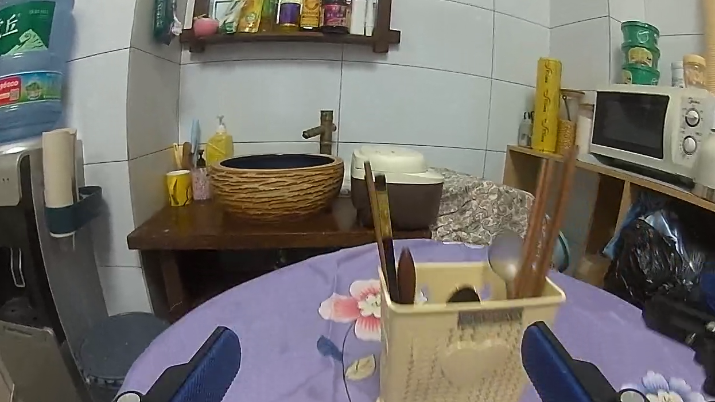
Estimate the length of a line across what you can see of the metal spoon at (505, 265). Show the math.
True size ~ 4.3 cm
Edges: (505, 232), (505, 283)
Size in the image = 283 - 232 = 51 px
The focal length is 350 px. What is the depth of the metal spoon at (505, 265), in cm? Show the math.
Distance = focal length * true size / size in the image = 350 * 4.3 / 51 = 29.5 cm
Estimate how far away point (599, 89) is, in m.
0.939
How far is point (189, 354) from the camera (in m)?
0.358
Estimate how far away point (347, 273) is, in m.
0.592
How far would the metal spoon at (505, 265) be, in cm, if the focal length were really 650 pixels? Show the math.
Distance = focal length * true size / size in the image = 650 * 4.3 / 51 = 54.8 cm
